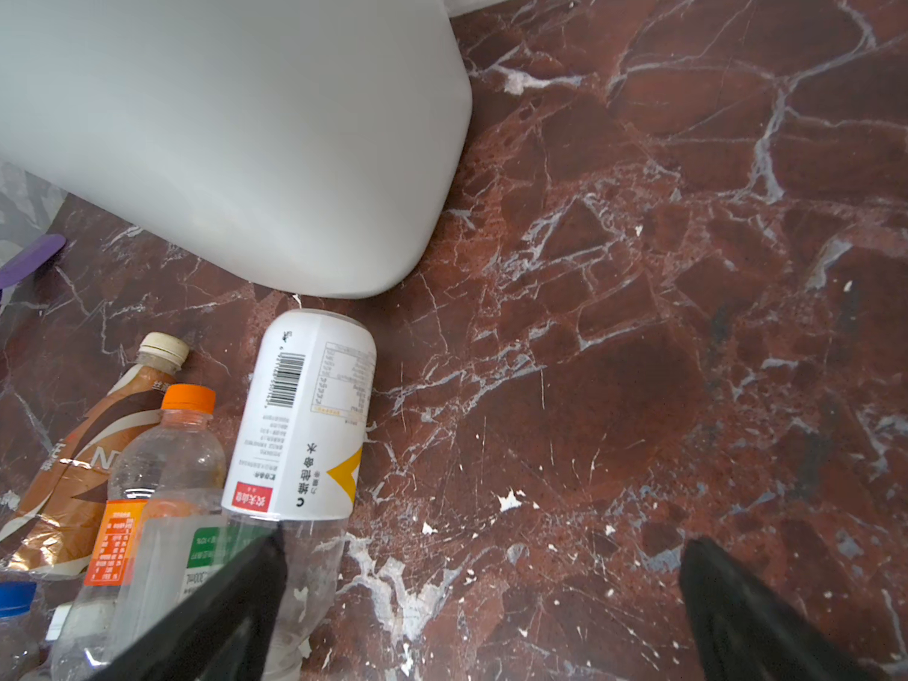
**Judging by the camera view, is the white-labelled bottle near (301,421) within 8 in of the gripper's fingertips, straight-line? (yes/no)**
Yes

**Is the end effector positioned to the right of the bin near (196,116)? (yes/no)**
Yes

**Relative to where the bin near (196,116) is in the frame, is the white-labelled bottle near (301,421) up or down?**
Down

